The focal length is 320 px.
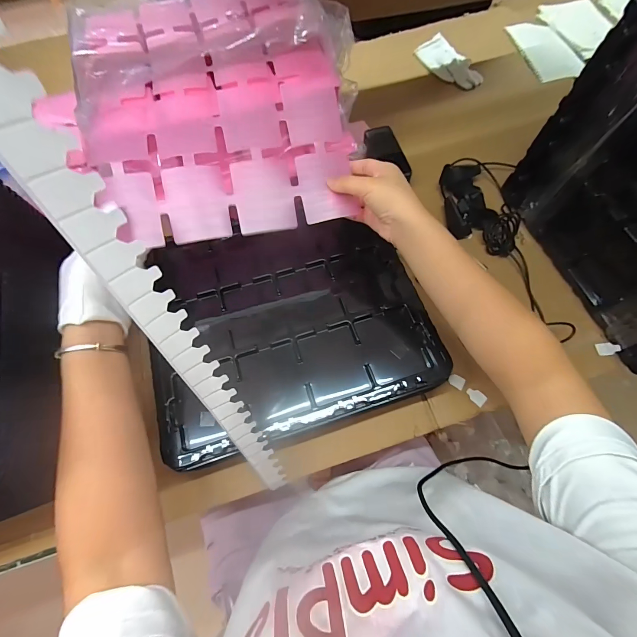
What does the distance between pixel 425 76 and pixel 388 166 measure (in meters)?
0.505

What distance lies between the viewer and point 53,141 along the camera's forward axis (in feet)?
0.465

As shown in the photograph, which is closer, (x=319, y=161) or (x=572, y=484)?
(x=572, y=484)

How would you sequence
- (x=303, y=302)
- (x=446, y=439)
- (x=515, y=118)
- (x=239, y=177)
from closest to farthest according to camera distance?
(x=239, y=177)
(x=303, y=302)
(x=515, y=118)
(x=446, y=439)

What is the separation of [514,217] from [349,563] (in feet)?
1.903

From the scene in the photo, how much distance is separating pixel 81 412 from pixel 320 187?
358 millimetres

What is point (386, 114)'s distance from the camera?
703mm

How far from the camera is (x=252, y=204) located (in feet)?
1.324

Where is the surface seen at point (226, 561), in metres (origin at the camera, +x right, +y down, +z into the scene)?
(-0.138, 0.366, 0.484)

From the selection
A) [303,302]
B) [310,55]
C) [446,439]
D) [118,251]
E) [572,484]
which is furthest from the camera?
[446,439]

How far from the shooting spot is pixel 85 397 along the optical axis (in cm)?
30.4

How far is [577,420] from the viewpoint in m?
0.271

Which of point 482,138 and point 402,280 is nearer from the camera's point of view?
point 402,280

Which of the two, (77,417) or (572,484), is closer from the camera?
(572,484)

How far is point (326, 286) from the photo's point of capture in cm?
58.3

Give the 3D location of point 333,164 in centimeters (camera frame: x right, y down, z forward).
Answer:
(2.0, -20.0, 42.0)

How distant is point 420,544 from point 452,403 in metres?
0.232

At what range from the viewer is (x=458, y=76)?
2.332 feet

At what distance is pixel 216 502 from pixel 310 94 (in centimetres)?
55.7

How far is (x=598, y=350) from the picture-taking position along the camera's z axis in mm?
490

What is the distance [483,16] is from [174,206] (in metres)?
0.940

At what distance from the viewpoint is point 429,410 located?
0.465 metres

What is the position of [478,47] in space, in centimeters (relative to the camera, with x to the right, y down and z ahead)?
(36.3, -61.5, 72.9)
